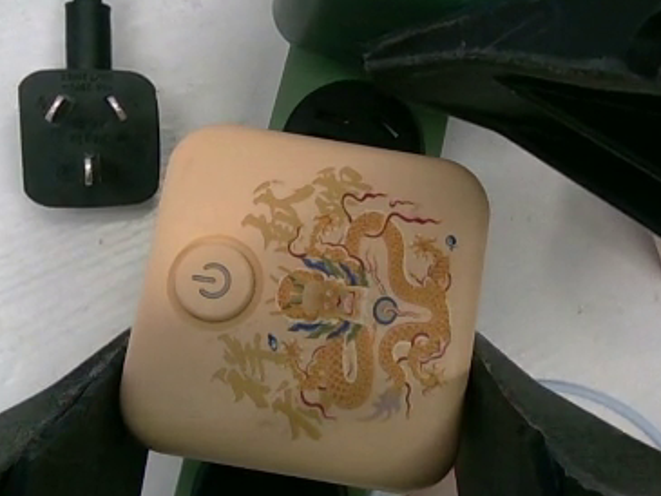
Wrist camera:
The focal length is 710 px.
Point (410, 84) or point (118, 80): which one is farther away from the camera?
It would be point (118, 80).
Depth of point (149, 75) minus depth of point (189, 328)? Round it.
Point (149, 75) sits 9 cm further back.
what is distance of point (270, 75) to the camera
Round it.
Around 21 cm.
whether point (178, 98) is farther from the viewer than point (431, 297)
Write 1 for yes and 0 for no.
1
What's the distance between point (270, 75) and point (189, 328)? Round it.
About 12 cm.
